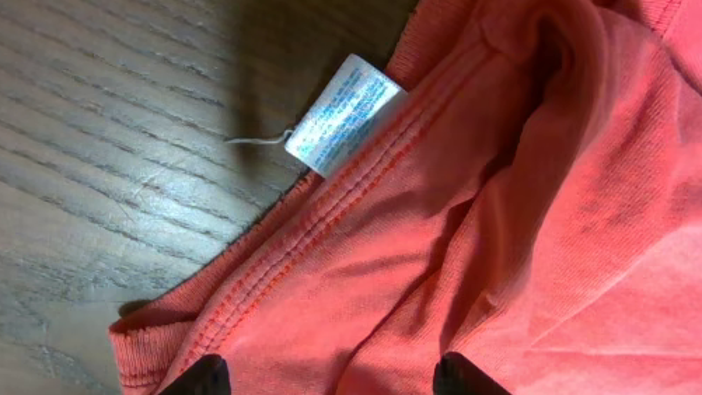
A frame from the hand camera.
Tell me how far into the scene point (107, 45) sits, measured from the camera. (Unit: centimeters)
11.3 centimeters
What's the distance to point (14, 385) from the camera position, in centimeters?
14.1 centimeters
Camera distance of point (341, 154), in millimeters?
129 millimeters
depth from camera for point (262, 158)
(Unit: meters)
0.129 meters
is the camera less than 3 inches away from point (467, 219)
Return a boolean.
false
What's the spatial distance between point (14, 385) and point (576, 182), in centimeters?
18.7 centimeters
